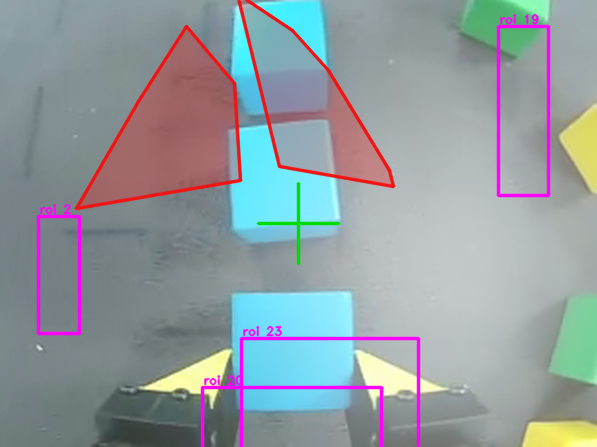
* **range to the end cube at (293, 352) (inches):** 4
